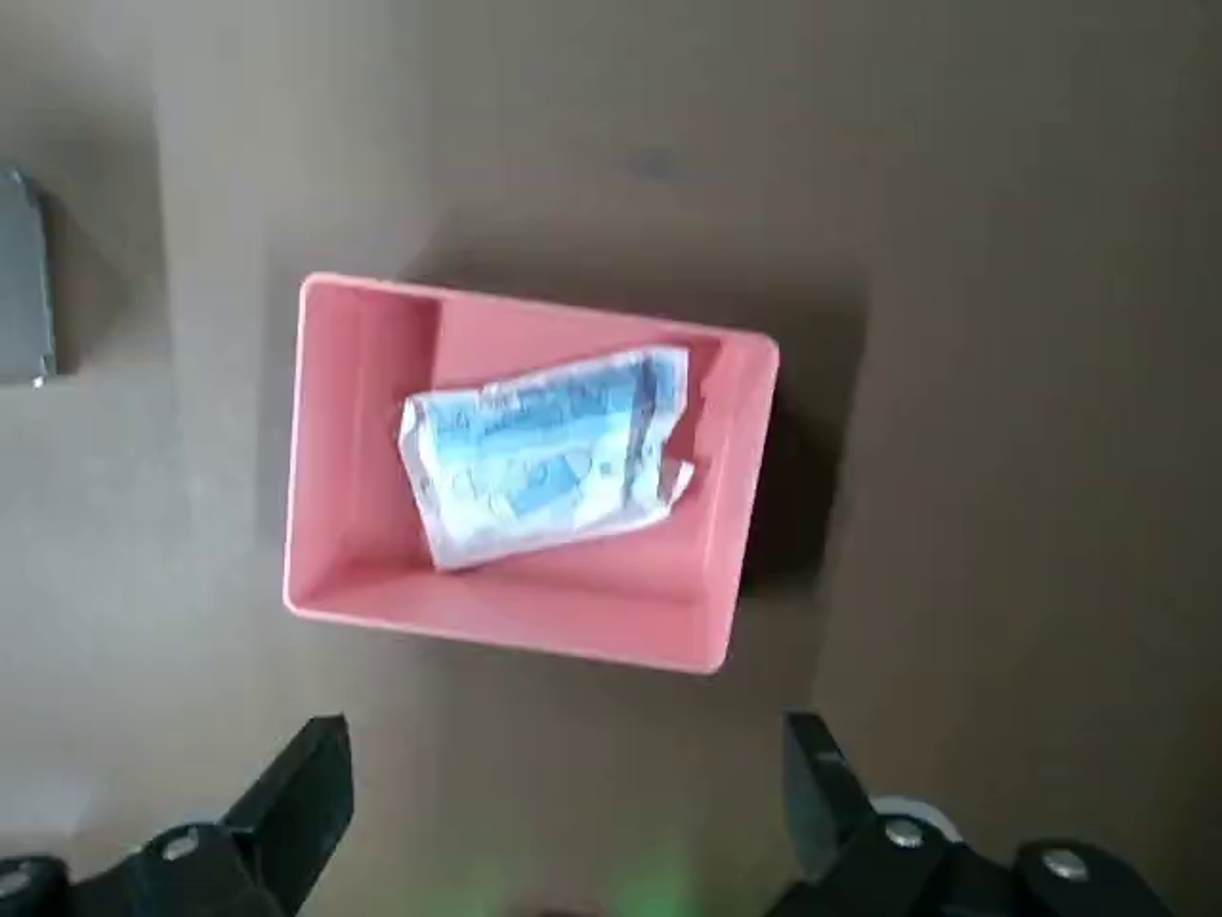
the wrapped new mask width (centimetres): 14
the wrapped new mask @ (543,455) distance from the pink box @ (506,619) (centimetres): 13
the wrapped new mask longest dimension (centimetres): 21
